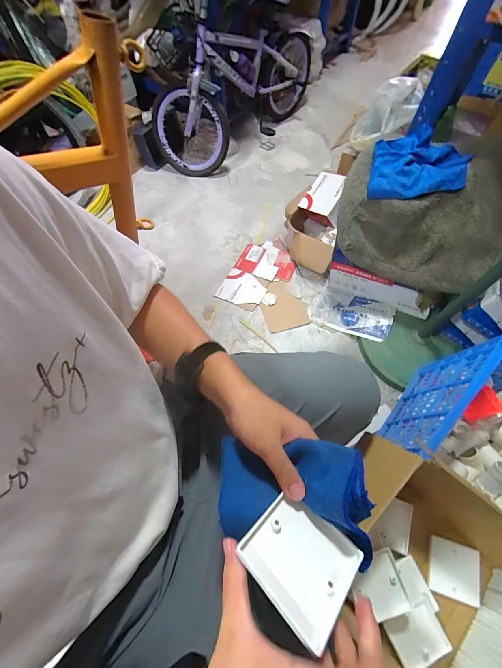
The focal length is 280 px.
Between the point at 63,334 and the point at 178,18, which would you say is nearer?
the point at 63,334

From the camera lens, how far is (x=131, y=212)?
755 mm

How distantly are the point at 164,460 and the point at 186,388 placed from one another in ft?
0.299

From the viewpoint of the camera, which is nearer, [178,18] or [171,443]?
[171,443]

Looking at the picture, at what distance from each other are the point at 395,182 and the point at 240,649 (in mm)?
1064

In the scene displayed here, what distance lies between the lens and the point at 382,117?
1.092 meters

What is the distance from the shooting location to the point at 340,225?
99.1 cm

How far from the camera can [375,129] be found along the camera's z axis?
1139mm

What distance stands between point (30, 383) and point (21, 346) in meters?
0.030

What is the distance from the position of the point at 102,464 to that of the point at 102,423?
0.132ft

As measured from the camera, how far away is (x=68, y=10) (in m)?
1.173

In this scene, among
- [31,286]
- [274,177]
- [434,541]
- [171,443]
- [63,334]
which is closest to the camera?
[31,286]

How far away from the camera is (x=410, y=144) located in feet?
2.879

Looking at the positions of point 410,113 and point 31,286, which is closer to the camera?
point 31,286

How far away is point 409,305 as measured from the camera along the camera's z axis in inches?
44.25

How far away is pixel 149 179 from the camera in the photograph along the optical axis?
1.608 m

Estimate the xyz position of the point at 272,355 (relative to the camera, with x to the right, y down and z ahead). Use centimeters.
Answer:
(3.8, 3.8, 49.8)

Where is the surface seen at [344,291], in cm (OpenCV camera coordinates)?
(40.9, -18.7, 123.3)

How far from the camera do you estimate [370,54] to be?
199.6 centimetres

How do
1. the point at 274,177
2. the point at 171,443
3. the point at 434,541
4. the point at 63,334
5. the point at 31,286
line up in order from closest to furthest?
the point at 31,286
the point at 63,334
the point at 171,443
the point at 434,541
the point at 274,177

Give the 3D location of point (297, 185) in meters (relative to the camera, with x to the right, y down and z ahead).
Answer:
(0.264, -0.851, 1.619)

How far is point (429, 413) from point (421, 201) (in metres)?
0.624

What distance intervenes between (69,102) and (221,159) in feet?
2.462
